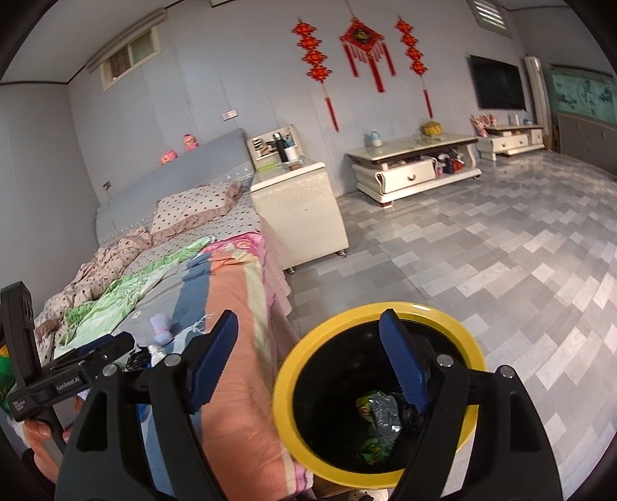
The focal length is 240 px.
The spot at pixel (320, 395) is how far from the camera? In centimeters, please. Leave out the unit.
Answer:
34.0
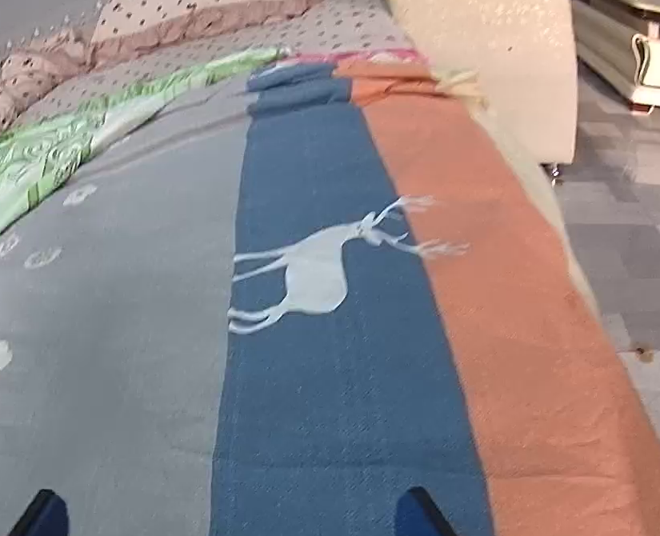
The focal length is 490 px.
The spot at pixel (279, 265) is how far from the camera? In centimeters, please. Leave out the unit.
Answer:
34.3
